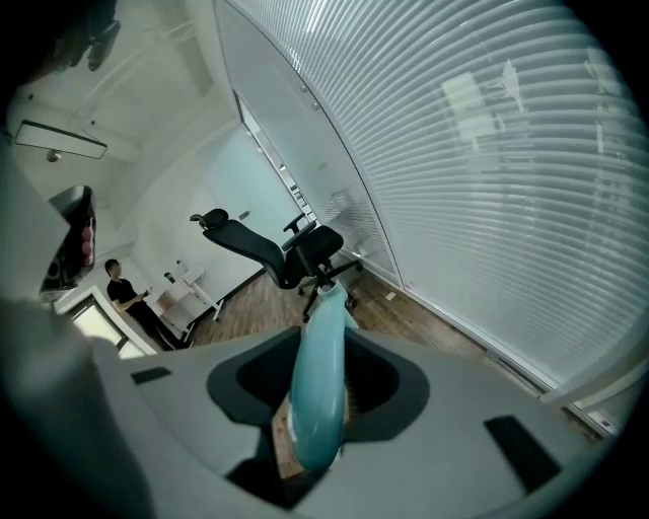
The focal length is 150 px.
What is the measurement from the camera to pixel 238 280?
8.002 feet

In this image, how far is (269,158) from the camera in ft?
6.95

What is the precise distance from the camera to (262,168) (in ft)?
6.98

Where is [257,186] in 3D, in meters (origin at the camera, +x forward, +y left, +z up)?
(2.171, 1.078, 1.081)

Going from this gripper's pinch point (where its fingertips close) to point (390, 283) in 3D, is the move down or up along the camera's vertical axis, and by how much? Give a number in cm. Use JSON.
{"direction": "down", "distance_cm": 14.6}

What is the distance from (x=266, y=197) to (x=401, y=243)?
7.291ft

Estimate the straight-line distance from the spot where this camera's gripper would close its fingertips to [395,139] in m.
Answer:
0.52

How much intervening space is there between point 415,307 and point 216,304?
9.180 feet

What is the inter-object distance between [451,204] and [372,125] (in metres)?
0.35

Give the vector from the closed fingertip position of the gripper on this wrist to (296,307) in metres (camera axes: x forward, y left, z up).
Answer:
(1.233, 0.257, -0.435)

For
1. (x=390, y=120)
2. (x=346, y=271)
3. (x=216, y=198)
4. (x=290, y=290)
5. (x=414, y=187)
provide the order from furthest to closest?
(x=216, y=198)
(x=290, y=290)
(x=346, y=271)
(x=414, y=187)
(x=390, y=120)

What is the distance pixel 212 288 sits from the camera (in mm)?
2300

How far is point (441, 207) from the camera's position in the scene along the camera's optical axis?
380 mm

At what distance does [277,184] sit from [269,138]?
101.9cm

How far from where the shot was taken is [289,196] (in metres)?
2.37

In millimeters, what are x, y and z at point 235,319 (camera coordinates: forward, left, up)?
(1703, 1149, -839)

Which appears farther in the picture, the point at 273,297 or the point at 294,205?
the point at 294,205

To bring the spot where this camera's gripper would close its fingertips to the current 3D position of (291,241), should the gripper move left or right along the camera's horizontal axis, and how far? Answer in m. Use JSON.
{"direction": "left", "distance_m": 0.178}

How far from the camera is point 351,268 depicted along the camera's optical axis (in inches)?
55.28

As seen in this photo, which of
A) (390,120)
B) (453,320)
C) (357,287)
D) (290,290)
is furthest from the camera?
(290,290)

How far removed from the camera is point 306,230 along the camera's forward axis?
32.15 inches

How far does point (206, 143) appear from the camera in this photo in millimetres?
1728

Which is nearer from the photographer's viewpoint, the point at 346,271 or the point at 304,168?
the point at 304,168

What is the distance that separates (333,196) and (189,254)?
2.58 metres

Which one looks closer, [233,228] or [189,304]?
[233,228]

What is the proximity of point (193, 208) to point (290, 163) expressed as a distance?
1.90 meters

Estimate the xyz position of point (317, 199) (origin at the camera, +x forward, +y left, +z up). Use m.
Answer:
(1.294, 0.066, 0.487)
